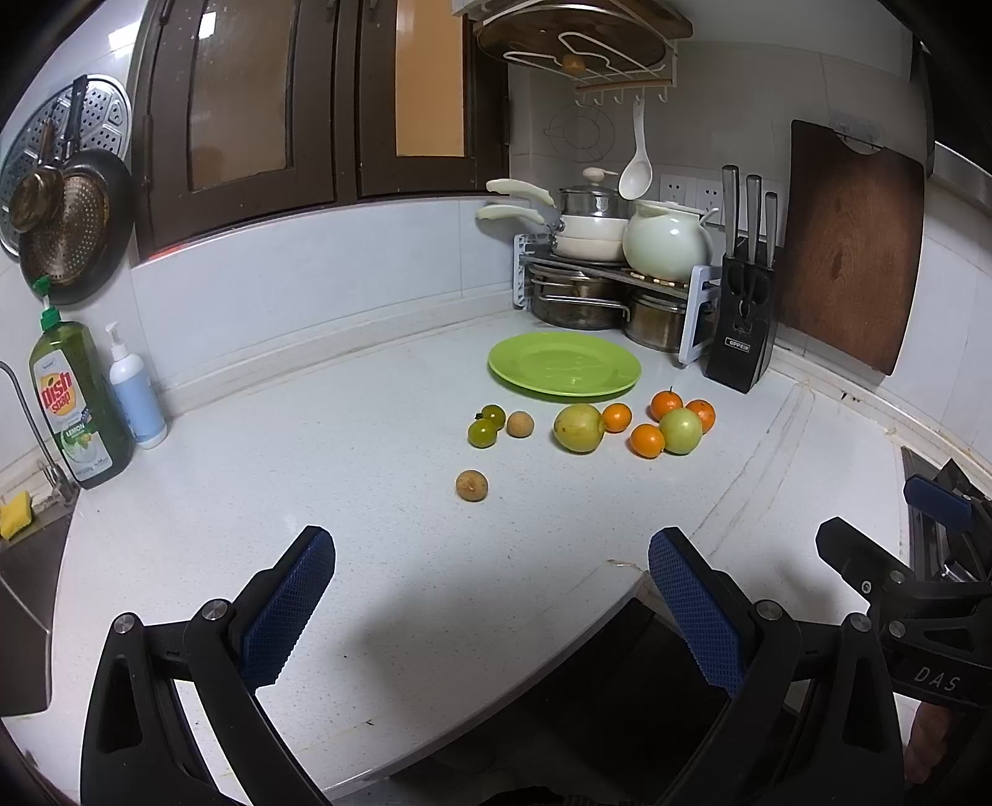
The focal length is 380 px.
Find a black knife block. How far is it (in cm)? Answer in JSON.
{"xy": [749, 301], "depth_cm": 43.2}
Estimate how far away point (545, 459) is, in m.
0.375
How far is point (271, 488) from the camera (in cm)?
33.0
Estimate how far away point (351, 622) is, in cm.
22.0
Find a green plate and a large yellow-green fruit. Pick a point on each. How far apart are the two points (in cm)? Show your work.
Green plate: pixel (570, 365), depth ≈ 55.7 cm
Large yellow-green fruit: pixel (580, 426), depth ≈ 36.2 cm
Difference across the image ≈ 9.4 cm
Depth difference = 55.7 - 36.2 = 19.5 cm
Total distance = √(difference across the image² + depth difference²) = √(9.4² + 19.5²) = 21.6 cm
